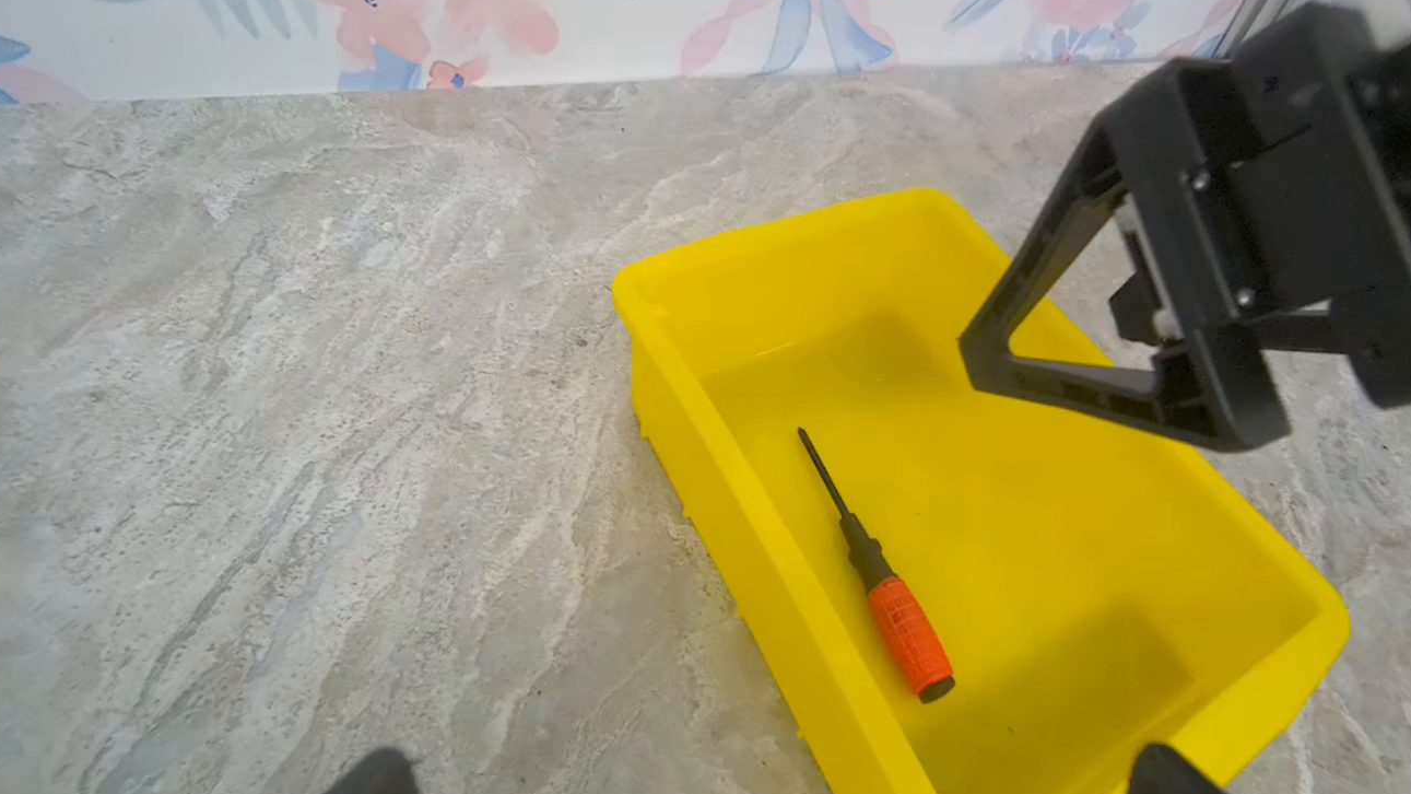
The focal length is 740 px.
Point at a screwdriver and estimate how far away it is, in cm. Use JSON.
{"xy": [902, 622], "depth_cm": 28.1}
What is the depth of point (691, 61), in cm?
56.4
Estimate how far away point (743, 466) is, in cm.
24.7
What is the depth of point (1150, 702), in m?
0.294
